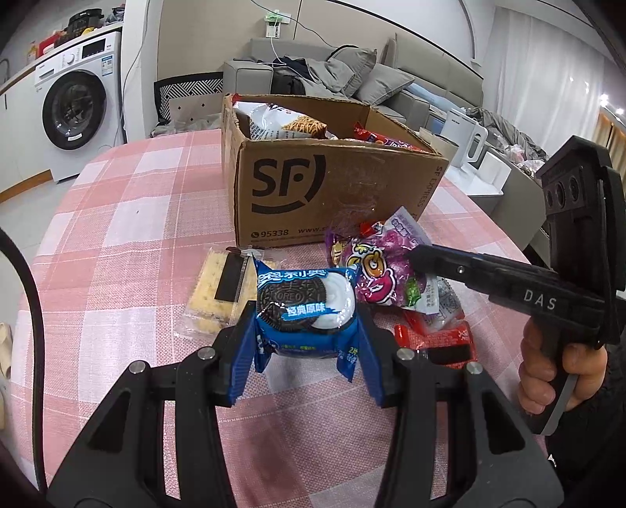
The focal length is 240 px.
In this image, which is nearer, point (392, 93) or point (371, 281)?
point (371, 281)

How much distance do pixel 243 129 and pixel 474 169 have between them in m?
1.435

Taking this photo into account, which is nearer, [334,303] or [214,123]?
[334,303]

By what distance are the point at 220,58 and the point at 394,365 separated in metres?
2.621

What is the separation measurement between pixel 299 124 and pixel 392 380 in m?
0.218

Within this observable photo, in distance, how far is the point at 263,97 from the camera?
12.49 inches

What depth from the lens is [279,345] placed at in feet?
0.334

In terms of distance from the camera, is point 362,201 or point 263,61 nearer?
point 362,201

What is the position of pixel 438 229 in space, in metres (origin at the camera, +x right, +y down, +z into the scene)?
(0.231, -0.024, 0.380)

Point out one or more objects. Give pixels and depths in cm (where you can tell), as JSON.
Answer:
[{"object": "cracker pack", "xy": [215, 289], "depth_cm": 20.0}, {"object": "blue Oreo pack", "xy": [307, 308], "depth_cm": 10.1}, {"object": "open SF cardboard box", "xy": [324, 195], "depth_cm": 24.2}, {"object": "washing machine", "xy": [78, 105]}, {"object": "sofa", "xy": [248, 79], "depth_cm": 126.0}]

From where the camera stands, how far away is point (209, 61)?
1.698 meters

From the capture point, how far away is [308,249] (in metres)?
0.285

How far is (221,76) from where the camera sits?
186.7cm

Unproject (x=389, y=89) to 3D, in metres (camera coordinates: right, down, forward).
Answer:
(0.772, -1.450, 1.841)

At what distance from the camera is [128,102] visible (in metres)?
1.187

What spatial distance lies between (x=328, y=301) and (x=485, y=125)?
3287 millimetres

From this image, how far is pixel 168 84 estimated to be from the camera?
1674mm

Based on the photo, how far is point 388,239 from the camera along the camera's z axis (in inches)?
8.56
